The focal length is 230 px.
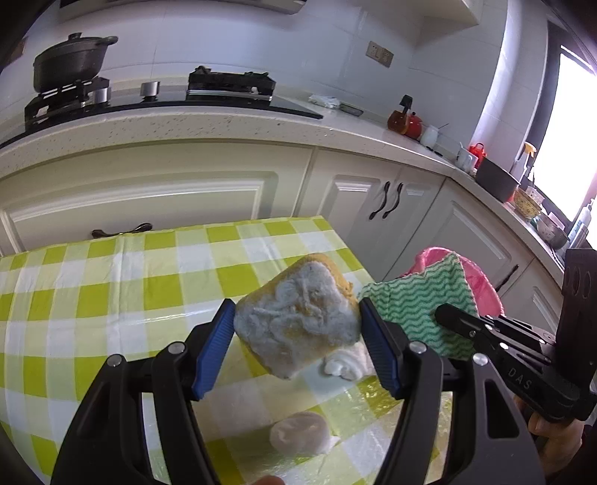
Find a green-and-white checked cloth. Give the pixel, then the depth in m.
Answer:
[112, 299], 0.234 m

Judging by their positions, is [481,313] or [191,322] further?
[481,313]

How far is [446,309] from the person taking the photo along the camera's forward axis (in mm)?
150

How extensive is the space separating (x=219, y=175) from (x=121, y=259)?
0.220 metres

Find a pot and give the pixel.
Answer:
(67, 63)

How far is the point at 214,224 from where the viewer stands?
16.08 inches

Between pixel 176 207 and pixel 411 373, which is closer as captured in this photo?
pixel 411 373

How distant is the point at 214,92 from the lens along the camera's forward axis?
1.332 ft

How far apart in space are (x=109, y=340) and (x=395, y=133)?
1075 millimetres

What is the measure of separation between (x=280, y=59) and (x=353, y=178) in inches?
25.07

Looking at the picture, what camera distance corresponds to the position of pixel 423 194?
0.726 m

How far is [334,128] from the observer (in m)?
0.379

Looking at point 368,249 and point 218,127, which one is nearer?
point 218,127

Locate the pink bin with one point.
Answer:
(481, 284)

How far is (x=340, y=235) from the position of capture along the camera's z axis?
0.659 m

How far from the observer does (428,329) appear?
0.159m

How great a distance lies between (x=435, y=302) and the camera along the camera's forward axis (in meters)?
0.162

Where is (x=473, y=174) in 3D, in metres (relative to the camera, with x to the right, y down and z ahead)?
(0.709, -0.289, 0.693)

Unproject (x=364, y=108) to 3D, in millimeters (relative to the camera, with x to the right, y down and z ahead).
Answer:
(349, -715, 1010)

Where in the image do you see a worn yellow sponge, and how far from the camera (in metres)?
[299,317], 0.106 metres

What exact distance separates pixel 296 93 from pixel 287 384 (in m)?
0.996
